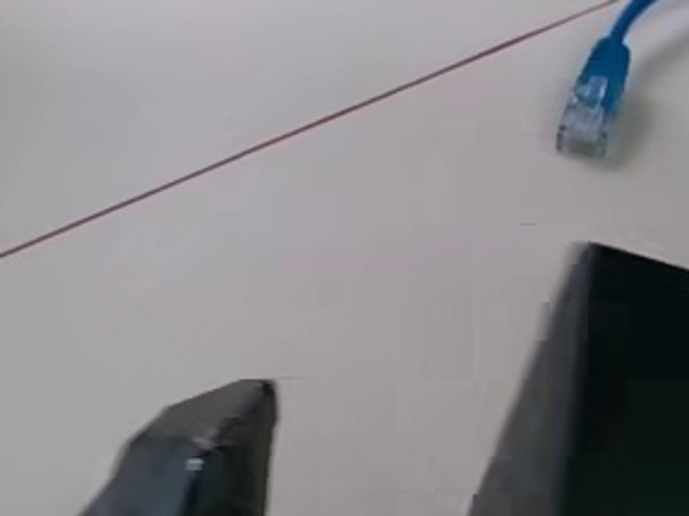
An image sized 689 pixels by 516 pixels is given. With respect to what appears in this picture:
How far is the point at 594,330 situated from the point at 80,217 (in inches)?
5.42

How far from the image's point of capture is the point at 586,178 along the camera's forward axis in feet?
0.694

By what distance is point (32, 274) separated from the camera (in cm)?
17.9

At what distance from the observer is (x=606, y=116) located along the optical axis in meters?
0.222

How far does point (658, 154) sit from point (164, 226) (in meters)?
0.114

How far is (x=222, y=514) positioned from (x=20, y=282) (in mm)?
115

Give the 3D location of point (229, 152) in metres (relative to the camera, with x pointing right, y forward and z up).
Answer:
(-0.025, 0.216, 0.023)

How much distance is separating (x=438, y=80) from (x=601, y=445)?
0.622 feet

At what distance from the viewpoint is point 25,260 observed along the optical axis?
0.597 feet

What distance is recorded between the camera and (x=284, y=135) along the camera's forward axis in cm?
22.3

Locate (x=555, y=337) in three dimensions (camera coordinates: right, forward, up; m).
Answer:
(0.019, 0.083, -0.007)

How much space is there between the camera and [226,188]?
0.204 meters

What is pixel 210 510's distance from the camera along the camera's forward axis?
71 millimetres

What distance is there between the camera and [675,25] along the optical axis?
281 millimetres

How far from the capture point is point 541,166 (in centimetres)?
21.5

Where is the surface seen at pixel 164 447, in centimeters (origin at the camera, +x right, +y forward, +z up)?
(-1.5, 7.7, -1.5)
